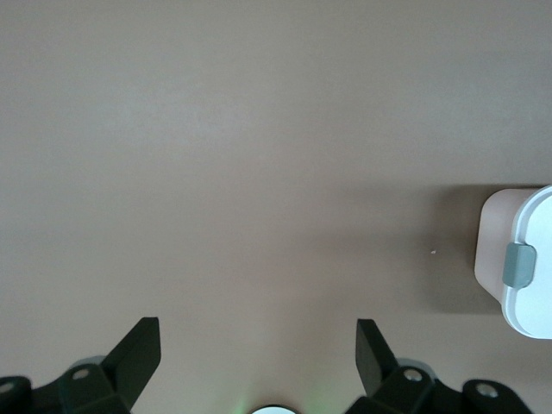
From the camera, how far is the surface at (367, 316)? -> 0.659 m.
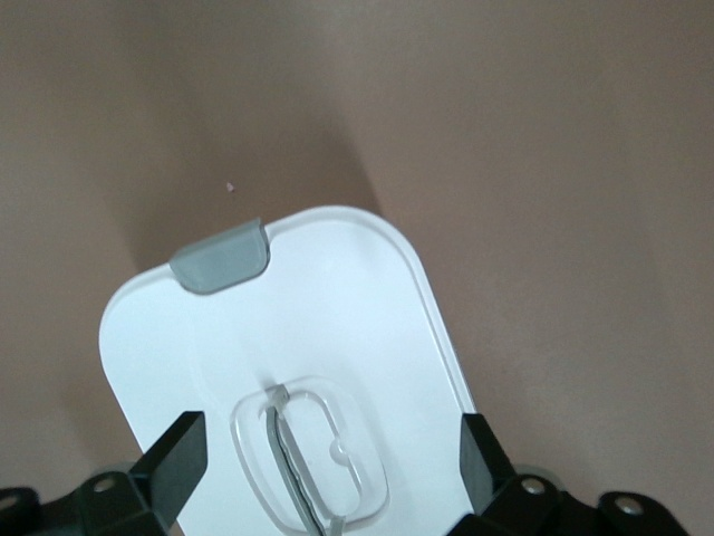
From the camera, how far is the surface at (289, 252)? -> 0.273 m.
